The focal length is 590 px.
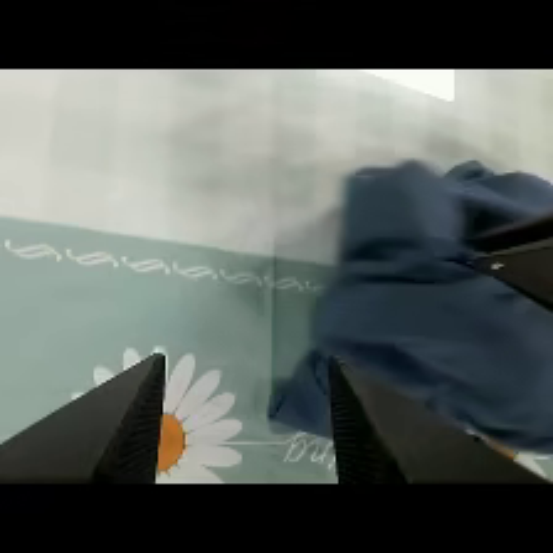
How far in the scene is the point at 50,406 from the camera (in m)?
0.34

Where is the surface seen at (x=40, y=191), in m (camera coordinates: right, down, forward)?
(-0.131, -0.057, 0.357)

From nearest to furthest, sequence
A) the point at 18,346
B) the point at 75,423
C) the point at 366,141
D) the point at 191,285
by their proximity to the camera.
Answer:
the point at 75,423 → the point at 18,346 → the point at 191,285 → the point at 366,141

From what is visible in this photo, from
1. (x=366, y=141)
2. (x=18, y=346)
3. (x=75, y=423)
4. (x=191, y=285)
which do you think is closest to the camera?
(x=75, y=423)

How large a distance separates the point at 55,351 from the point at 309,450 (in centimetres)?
18.6

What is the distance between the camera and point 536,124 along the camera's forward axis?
58.6 centimetres

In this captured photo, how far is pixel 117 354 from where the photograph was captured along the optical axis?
36.3cm

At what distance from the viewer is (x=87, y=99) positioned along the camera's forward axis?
37.8 centimetres

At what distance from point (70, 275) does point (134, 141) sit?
0.10m

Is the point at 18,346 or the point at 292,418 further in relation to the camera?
the point at 292,418

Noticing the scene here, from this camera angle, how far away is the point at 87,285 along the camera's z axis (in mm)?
362

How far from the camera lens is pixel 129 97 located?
39.2 cm

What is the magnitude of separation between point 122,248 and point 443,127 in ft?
1.03

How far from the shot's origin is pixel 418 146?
50.8cm

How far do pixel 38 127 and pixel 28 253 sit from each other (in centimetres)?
7.9

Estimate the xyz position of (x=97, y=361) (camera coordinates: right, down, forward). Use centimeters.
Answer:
(-9.6, 4.6, 35.7)

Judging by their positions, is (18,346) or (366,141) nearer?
(18,346)

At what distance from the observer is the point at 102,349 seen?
0.36m

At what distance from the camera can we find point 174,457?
36.7 cm

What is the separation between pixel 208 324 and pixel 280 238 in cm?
8.6

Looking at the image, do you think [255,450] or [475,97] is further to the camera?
[475,97]

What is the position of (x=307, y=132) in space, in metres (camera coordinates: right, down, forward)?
(0.038, -0.119, 0.456)

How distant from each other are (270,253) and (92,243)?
126 mm
